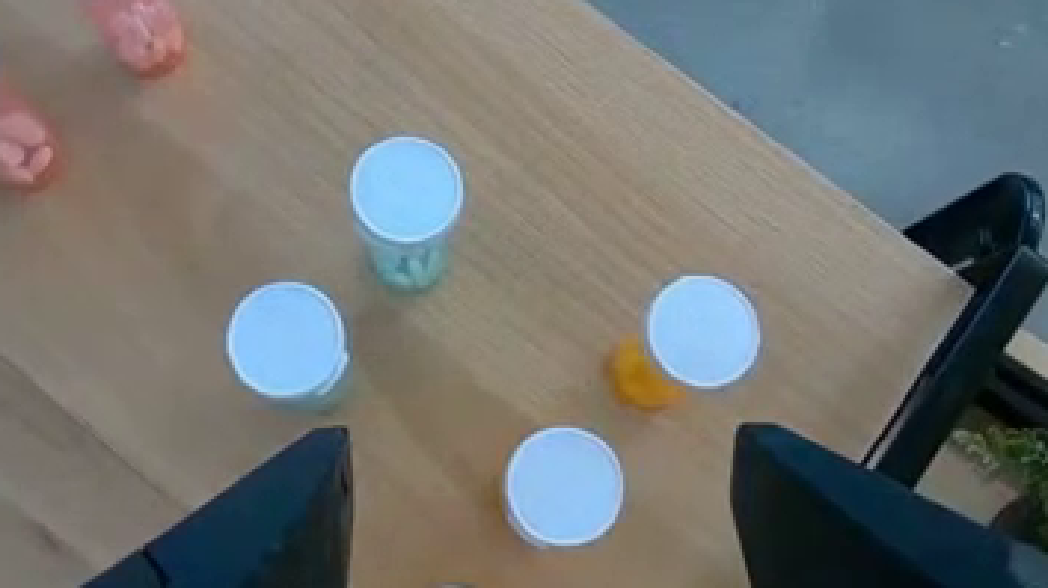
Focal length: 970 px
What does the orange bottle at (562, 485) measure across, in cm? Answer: 2.7 centimetres
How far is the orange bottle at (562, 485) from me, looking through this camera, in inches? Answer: 8.4 inches
